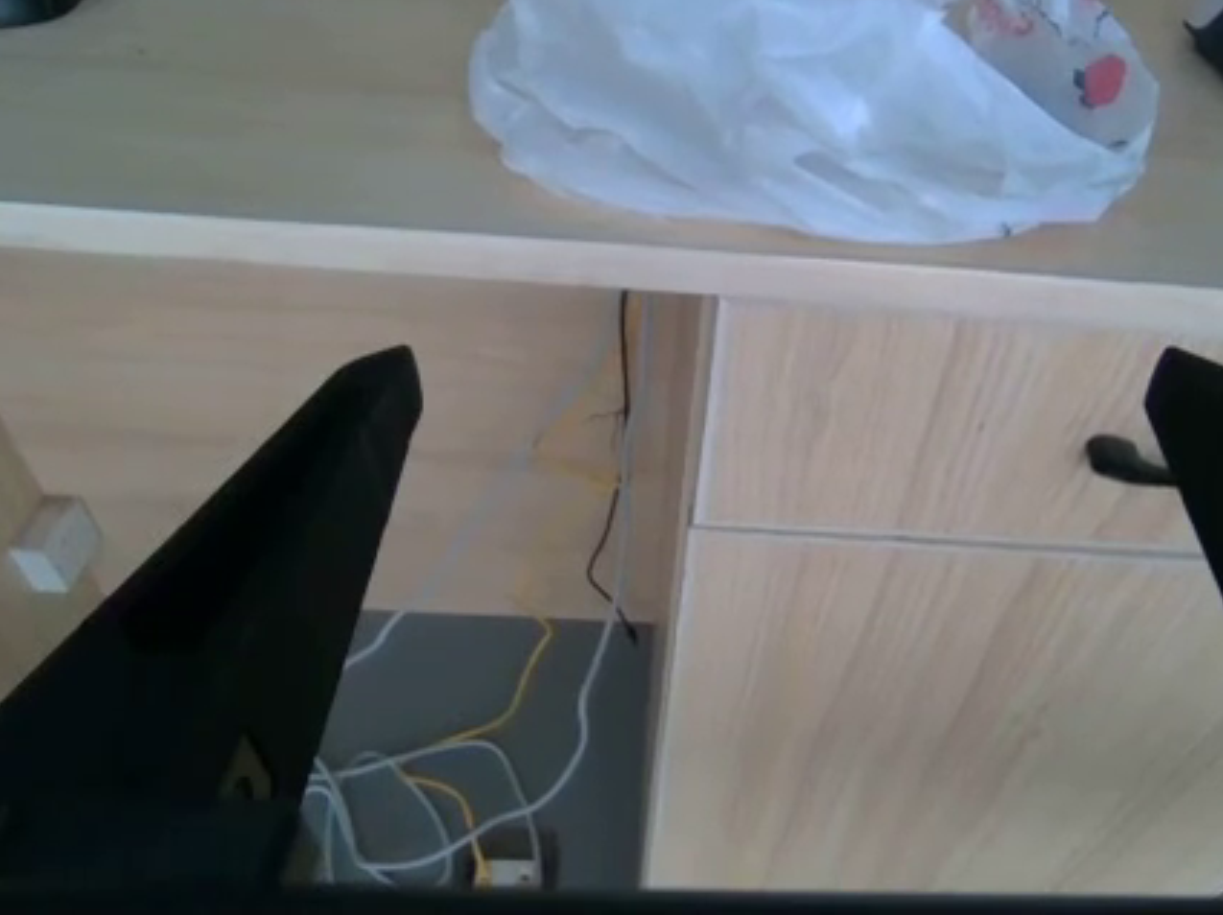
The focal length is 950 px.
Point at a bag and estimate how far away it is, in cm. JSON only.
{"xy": [789, 53], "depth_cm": 26.1}
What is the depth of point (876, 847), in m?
0.685
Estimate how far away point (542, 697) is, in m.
1.215
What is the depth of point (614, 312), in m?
0.935
